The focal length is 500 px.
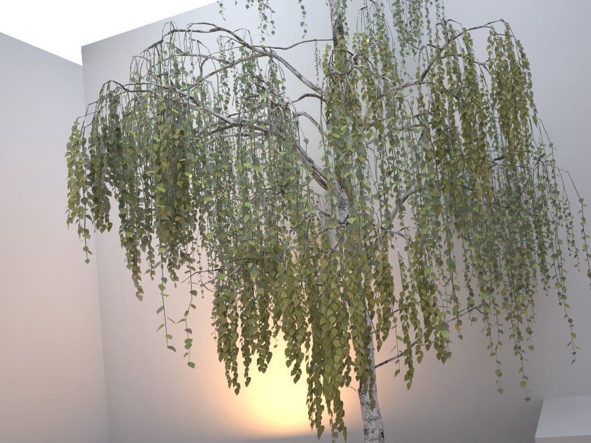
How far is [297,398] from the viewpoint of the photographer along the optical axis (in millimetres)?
3361

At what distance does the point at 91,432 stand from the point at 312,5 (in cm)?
337

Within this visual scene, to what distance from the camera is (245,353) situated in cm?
196

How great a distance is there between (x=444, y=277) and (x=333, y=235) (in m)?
0.94

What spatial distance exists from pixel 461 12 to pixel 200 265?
2438mm

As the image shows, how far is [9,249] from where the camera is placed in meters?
3.85

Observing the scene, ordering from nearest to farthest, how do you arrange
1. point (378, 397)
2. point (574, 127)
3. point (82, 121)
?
point (574, 127), point (378, 397), point (82, 121)

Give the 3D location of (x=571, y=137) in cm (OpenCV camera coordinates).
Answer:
(154, -50, 260)

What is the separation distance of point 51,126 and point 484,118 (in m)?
3.35

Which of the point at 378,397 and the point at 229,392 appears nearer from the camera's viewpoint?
the point at 378,397

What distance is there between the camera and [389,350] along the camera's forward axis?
10.0 feet

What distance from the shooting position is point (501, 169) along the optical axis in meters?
2.68

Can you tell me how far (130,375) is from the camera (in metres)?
4.09

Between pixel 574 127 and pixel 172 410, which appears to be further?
pixel 172 410

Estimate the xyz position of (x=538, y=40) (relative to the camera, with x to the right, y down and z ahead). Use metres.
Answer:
(1.38, -1.08, 2.76)

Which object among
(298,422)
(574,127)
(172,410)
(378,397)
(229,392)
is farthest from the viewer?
(172,410)

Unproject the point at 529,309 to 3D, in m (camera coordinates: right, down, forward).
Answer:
(1.33, 0.51, 2.63)

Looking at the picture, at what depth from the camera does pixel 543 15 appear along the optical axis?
109 inches

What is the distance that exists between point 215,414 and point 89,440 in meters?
0.97

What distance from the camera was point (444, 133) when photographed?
6.27 ft

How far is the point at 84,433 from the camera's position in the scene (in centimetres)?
399

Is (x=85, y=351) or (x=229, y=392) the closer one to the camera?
(x=229, y=392)

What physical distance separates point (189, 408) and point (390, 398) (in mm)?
1522
